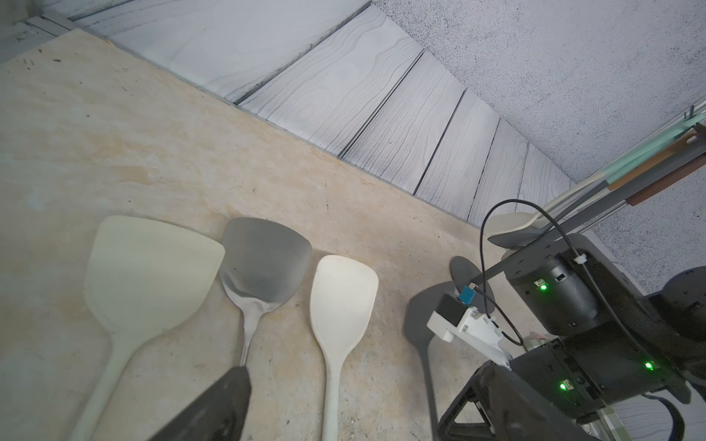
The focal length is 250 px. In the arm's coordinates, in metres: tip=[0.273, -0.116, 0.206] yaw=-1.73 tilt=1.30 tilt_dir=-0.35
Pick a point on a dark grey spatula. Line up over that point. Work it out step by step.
Dark grey spatula: pixel (423, 304)
Going straight down, the gripper lands at: (238, 438)
Gap right in the picture ≈ 0.249 m
Gap up in the picture ≈ 0.190 m
Picture right, in the arm's axes = (cos(yaw), sin(yaw)) = (cos(-1.73), sin(-1.73)) = (-0.159, -0.987)
Picture up, in the arm's axes = (-sin(yaw), cos(yaw)) = (0.987, -0.159)
Move = gap right × picture right + gap up × picture up = 0.249 × (-0.159, -0.987) + 0.190 × (0.987, -0.159) = (0.148, -0.276) m
New position = tip + move = (0.273, -0.116) + (0.148, -0.276) = (0.421, -0.392) m
Distance to move = √(0.148² + (-0.276)²) = 0.313 m
Lined up already (within 0.02 m)? 0.313 ≥ 0.02, so no
